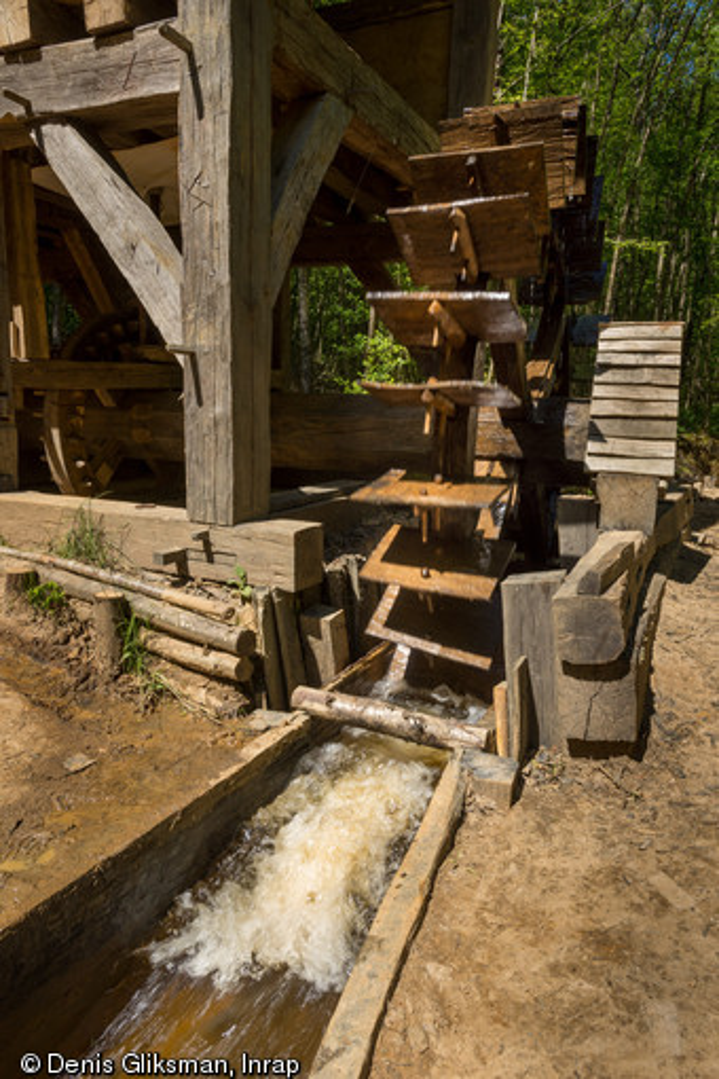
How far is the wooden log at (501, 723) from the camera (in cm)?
319.5
